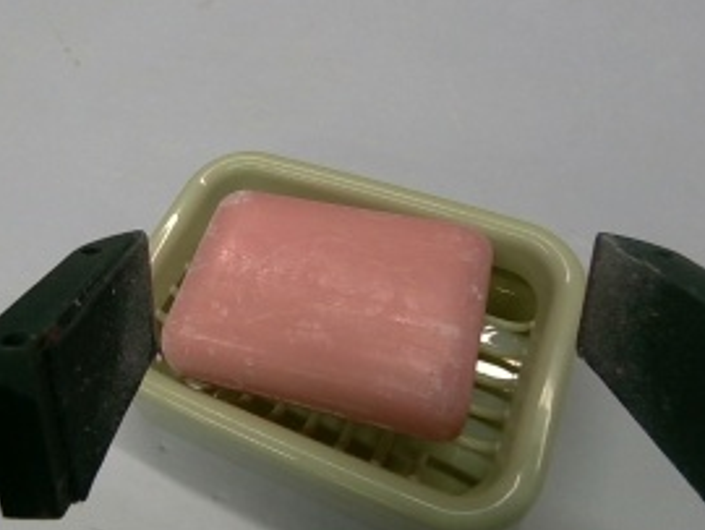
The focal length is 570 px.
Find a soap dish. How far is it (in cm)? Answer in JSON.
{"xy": [445, 492], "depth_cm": 13.2}
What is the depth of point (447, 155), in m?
0.22
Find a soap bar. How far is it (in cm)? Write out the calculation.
Location: (330, 304)
Edge pixels: (189, 268), (478, 340)
Size in the image = √((478 − 189)² + (340 − 268)²) = 298 px
Real size ≈ 7.4 cm
Distance = focal length × real size ÷ size in the image = 570 × 7.4 ÷ 298 = 14.2 cm
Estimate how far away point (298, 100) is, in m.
0.24
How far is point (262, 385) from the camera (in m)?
0.14
